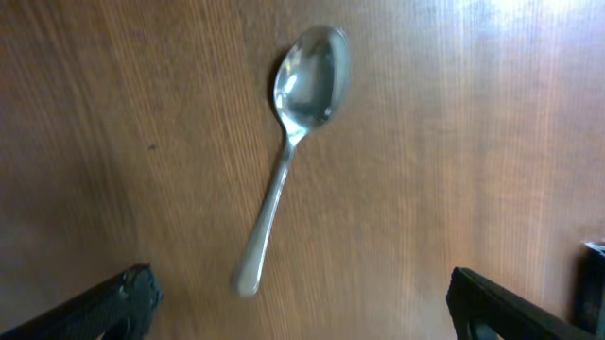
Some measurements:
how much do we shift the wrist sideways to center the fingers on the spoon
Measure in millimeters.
7 to the right
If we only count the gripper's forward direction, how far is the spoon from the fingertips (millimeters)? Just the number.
121
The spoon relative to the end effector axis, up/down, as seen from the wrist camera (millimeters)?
43 up
